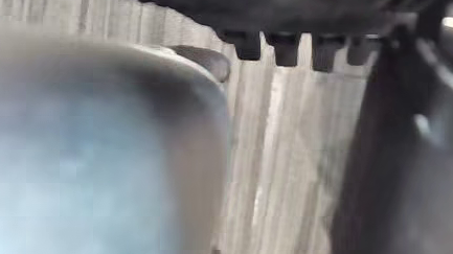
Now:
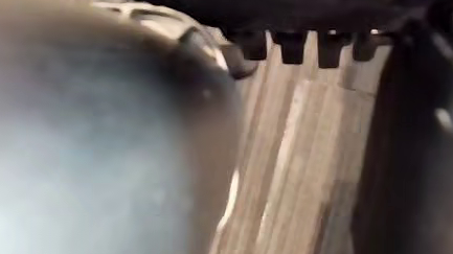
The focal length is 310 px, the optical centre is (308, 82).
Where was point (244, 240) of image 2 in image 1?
[240, 225]
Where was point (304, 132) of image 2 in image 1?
[287, 119]
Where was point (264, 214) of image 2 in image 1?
[256, 200]
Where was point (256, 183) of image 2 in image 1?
[246, 172]
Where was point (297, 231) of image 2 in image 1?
[290, 211]
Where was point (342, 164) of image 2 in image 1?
[327, 145]
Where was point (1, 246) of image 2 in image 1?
out of view
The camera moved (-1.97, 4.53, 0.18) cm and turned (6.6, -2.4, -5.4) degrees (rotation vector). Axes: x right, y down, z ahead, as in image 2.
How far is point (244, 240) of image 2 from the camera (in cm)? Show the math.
In image 1: (240, 225)
Lens distortion: small
Without the rotation = (240, 225) rotated by (-6.6, 2.4, 5.4) degrees = (234, 262)
Shift in y = 262 − 240 = 22 px
Pixels from centre = 262 − 82 = 180 px
Depth = (focal length × move down − pixels from centre × move ahead) / shift = (310 × 4.53 − 180 × 0.18) / 22 = (1404.3 − 32.4) / 22 = 1371.9 / 22 = 62.4 cm
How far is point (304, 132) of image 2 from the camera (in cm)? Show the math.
In image 1: (287, 119)
Lens distortion: small
Without the rotation = (287, 119) rotated by (-6.6, 2.4, 5.4) degrees = (295, 154)
Shift in y = 154 − 132 = 22 px
Pixels from centre = 154 − 82 = 72 px
Depth = (focal length × move down − pixels from centre × move ahead) / shift = (310 × 4.53 − 72 × 0.18) / 22 = (1404.3 − 12.96) / 22 = 1391.34 / 22 = 63.2 cm
